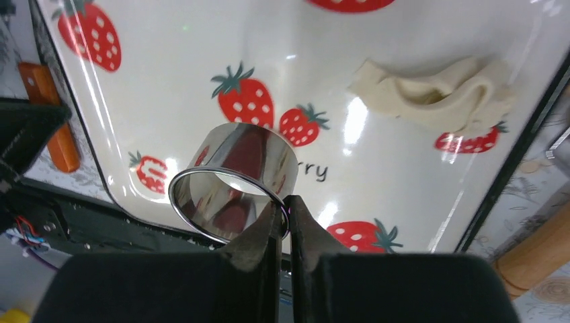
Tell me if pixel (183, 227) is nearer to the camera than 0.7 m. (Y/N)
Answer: Y
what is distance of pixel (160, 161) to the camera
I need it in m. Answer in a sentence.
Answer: Along the camera's viewing axis, pixel (160, 161) is 0.288 m out.
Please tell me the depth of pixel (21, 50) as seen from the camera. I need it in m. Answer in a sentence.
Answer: The estimated depth of pixel (21, 50) from the camera is 0.260 m.
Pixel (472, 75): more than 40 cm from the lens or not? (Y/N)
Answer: N
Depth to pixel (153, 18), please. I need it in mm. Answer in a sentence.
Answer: In this image, the depth of pixel (153, 18) is roughly 211 mm.
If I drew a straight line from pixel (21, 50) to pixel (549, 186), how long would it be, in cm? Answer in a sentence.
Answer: Between pixel (21, 50) and pixel (549, 186), the distance is 44.9 cm.
